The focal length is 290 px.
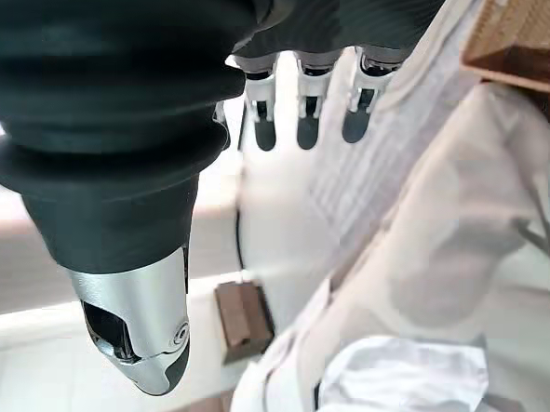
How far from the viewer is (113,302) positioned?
61 millimetres

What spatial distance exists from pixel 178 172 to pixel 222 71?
0.076 feet

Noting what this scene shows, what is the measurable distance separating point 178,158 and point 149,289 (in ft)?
0.10

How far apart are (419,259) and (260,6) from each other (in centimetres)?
40.6

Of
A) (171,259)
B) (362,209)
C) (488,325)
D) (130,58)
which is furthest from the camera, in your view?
(362,209)

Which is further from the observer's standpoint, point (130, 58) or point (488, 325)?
point (488, 325)

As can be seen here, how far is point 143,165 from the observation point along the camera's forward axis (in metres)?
0.05

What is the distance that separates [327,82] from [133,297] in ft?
0.45

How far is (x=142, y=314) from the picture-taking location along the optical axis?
0.07 metres

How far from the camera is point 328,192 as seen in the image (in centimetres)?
139.9

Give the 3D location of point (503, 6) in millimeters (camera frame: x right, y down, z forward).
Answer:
(385, -335, 509)

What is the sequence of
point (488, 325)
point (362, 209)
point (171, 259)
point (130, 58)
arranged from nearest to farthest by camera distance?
point (130, 58), point (171, 259), point (488, 325), point (362, 209)

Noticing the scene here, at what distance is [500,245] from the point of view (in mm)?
366

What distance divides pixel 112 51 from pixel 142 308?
50mm

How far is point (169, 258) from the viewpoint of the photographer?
65 mm

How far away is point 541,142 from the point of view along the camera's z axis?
1.370 feet

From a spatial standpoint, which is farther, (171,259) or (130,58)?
(171,259)

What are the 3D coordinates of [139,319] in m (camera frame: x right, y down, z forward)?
(-0.031, 0.026, 0.065)

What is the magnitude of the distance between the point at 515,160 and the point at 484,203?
0.09 meters

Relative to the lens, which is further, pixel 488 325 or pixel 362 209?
pixel 362 209

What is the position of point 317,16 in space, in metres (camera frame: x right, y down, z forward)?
(0.012, -0.053, 0.086)

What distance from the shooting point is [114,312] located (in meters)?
0.06

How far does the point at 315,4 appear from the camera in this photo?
0.265ft
